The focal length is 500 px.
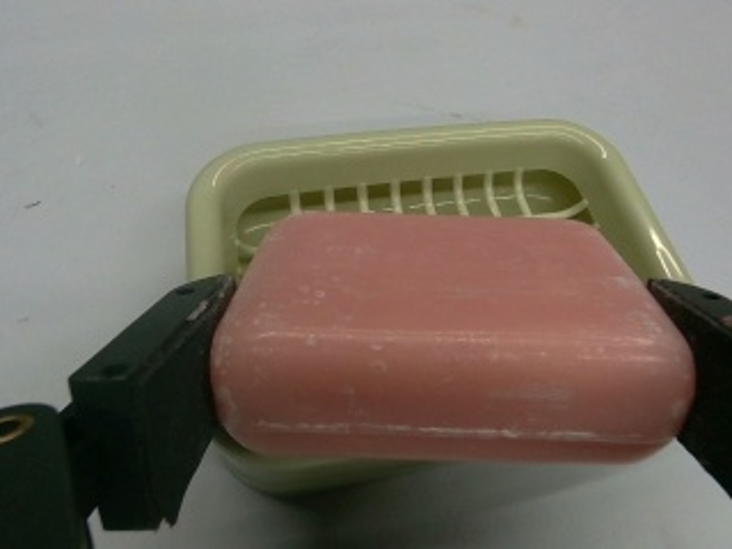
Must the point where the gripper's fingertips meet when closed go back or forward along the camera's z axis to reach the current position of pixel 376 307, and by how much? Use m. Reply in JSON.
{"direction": "back", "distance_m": 0.039}

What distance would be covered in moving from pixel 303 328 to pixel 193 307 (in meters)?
0.021

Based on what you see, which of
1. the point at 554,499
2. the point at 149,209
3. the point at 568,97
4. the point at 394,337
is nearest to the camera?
the point at 394,337

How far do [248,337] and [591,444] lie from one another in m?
0.051

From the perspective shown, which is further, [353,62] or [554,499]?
[353,62]

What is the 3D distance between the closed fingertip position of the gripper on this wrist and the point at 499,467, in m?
0.050

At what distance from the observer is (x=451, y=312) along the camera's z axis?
0.235 ft

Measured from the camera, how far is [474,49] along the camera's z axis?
0.211m

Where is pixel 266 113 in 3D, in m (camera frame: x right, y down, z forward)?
(-0.036, -0.060, 0.184)

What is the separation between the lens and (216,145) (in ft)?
0.573

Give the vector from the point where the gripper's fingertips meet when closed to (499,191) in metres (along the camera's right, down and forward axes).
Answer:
(0.026, -0.032, 0.039)

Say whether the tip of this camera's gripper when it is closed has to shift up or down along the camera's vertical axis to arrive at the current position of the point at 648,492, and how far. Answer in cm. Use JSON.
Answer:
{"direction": "down", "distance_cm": 5.0}

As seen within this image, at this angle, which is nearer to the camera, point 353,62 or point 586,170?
point 586,170

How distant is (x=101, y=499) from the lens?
6.6cm

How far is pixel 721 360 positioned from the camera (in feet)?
0.229

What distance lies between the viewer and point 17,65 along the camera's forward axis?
18.8cm

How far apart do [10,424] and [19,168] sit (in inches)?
5.26

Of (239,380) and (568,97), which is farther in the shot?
(568,97)

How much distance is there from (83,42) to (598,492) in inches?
9.29

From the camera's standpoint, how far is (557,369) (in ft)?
0.218

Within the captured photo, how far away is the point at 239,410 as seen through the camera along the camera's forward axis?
6.9cm

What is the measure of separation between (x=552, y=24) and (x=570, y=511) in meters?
0.206

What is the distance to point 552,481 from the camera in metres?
0.125

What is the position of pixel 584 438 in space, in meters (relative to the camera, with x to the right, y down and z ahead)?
(0.031, 0.023, 0.068)

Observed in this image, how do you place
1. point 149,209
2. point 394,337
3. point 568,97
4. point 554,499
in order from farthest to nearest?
point 568,97, point 149,209, point 554,499, point 394,337

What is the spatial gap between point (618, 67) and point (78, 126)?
0.218 metres

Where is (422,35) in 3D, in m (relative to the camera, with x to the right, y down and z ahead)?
(0.025, -0.104, 0.213)
